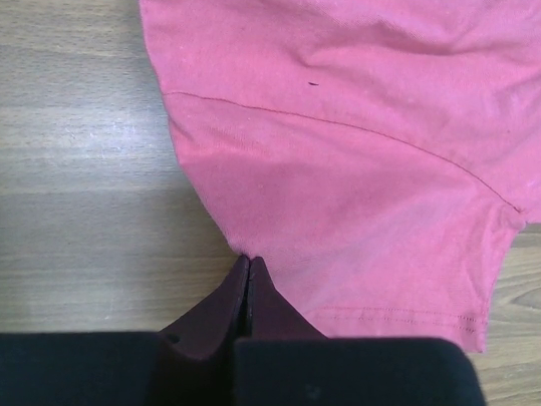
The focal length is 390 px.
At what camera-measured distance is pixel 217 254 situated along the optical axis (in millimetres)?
216

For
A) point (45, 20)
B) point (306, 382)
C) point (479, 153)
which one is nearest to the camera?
point (306, 382)

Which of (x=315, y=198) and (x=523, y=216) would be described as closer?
(x=315, y=198)

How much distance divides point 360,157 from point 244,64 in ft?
0.261

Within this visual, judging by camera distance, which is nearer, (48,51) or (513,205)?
(48,51)

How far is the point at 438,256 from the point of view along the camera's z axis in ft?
0.759

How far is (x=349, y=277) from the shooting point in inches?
8.70

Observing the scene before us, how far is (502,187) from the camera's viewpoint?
0.242 metres

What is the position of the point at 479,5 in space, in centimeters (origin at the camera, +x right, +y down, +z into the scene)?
(11.8, -11.2, 22.5)

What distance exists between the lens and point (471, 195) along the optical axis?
0.235 m

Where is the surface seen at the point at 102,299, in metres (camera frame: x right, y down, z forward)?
(-0.089, 0.051, 0.206)

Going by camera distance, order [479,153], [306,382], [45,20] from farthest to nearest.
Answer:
[479,153], [45,20], [306,382]

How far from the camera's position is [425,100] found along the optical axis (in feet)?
0.728

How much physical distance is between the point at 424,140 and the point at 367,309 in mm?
103

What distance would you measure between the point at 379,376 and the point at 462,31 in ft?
0.798

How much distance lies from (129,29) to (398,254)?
0.188m

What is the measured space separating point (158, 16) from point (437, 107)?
0.157 m

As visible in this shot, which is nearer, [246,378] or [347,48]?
[246,378]

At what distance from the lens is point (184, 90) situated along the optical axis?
19.9cm

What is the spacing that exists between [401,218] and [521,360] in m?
0.145

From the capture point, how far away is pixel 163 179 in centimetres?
20.7

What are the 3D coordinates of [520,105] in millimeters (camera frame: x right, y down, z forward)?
(150, -58, 237)

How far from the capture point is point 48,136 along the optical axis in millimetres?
195
